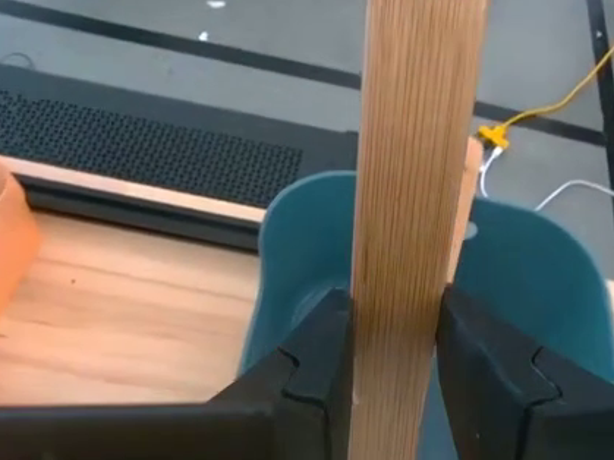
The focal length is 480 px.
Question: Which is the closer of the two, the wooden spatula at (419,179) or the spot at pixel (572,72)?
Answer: The wooden spatula at (419,179)

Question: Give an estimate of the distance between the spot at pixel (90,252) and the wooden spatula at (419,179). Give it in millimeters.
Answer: About 323 mm

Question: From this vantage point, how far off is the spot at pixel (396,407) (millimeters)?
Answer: About 109 mm

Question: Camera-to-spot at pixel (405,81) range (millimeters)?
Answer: About 83 mm

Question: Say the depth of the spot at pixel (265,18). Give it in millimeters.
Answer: About 1724 mm

